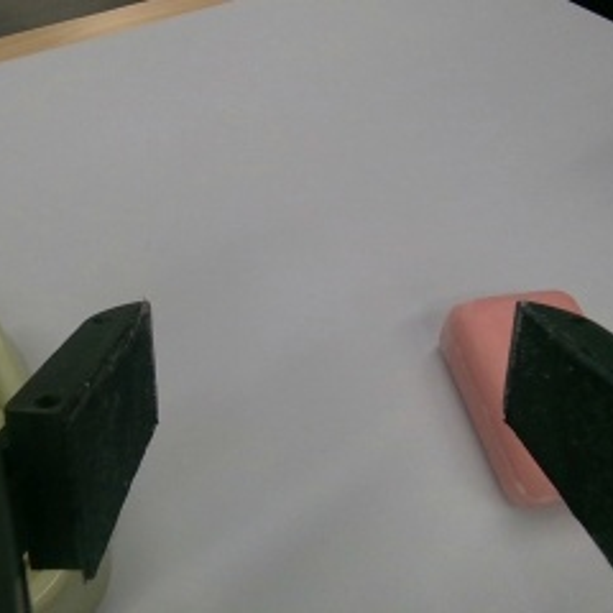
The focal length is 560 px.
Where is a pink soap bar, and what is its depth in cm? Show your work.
Location: (478, 328)
Edge pixels: (493, 470), (514, 295)
Span in pixels = √((514 - 493)² + (470 - 295)²) = 176 px
True span ≈ 6.7 cm
Depth = focal length × true span / span in pixels = 560 × 6.7 / 176 = 21.3 cm
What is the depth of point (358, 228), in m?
0.274
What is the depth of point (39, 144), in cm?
30.5
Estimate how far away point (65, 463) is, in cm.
6.8
